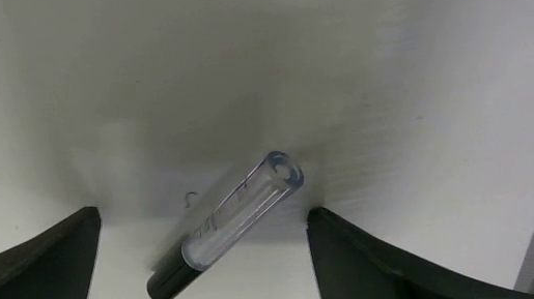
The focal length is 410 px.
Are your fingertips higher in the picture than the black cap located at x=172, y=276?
Yes.
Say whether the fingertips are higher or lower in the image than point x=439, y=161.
Lower.
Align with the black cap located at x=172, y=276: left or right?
Left.
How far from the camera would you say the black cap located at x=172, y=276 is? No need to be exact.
167 mm.
